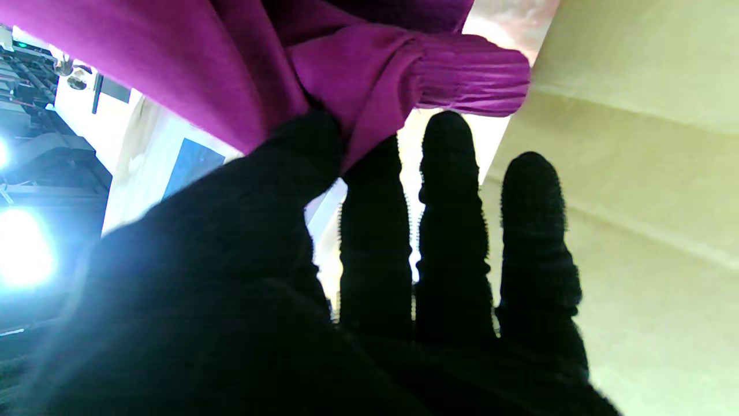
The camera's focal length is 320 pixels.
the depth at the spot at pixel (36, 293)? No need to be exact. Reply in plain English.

The scene depth at the spot at pixel (36, 293) is 2633 millimeters.

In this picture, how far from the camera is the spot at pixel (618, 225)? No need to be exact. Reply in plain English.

The estimated depth of the spot at pixel (618, 225) from the camera is 148 millimeters.

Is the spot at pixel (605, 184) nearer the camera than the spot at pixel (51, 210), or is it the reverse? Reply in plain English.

Of the two, the spot at pixel (605, 184) and the spot at pixel (51, 210), the one nearest the camera is the spot at pixel (605, 184).

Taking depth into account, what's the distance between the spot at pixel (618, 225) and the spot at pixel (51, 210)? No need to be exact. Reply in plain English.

The spot at pixel (618, 225) and the spot at pixel (51, 210) sit about 4349 millimeters from each other.

